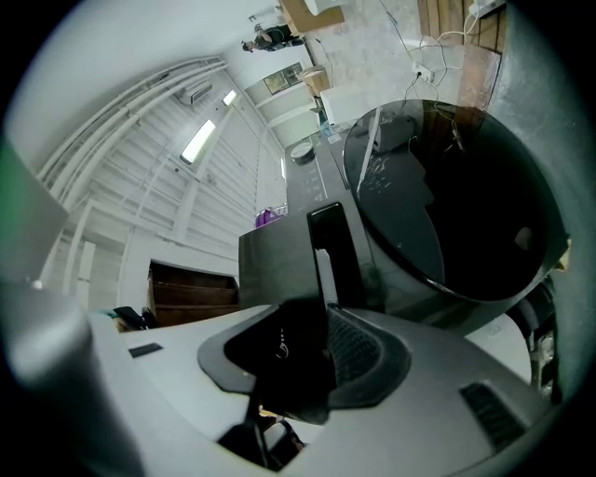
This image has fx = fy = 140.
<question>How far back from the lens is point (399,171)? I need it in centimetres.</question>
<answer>Roughly 19.0cm.</answer>
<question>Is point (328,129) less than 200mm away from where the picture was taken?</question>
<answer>No.</answer>
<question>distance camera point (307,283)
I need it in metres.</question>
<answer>Roughly 0.101m.</answer>
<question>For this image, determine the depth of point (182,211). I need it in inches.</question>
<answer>Roughly 58.4in.</answer>
